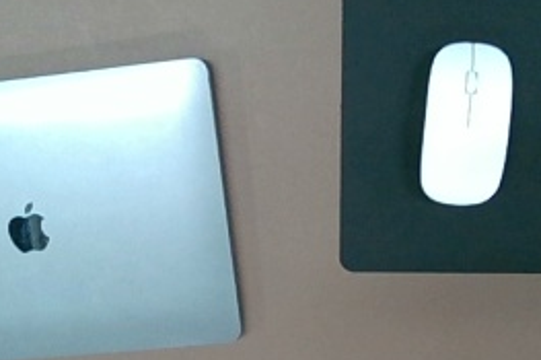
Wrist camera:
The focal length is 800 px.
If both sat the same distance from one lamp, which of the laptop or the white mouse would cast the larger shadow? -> the laptop
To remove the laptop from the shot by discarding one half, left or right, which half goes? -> left
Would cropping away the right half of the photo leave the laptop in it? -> yes
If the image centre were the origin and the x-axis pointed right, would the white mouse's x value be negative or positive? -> positive
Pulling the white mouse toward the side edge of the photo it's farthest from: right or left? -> left
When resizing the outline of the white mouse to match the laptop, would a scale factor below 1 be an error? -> yes
